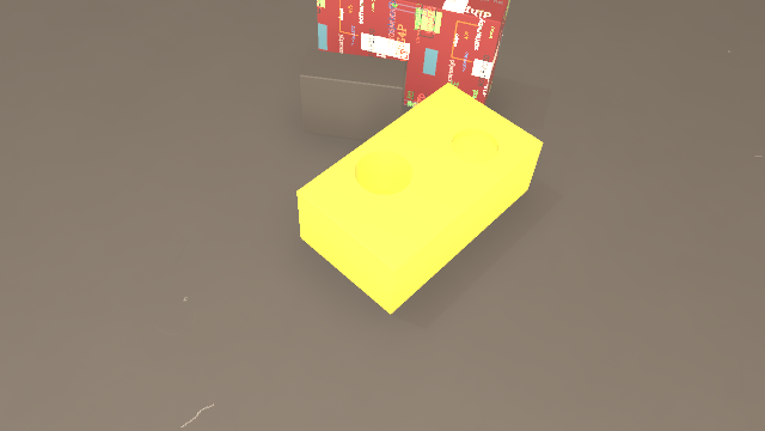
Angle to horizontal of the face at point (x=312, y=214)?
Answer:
90°.
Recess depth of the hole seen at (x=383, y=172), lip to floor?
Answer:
4.2 cm.
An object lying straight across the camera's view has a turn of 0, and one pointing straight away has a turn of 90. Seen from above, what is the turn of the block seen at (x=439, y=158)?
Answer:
46°.
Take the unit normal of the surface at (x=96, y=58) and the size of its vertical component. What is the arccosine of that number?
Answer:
0°.
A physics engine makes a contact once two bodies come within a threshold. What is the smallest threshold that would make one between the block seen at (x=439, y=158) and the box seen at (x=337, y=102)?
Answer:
1.4 cm.
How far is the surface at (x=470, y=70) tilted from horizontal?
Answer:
90°.
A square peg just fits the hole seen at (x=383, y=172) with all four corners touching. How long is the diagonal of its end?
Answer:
4.0 cm.
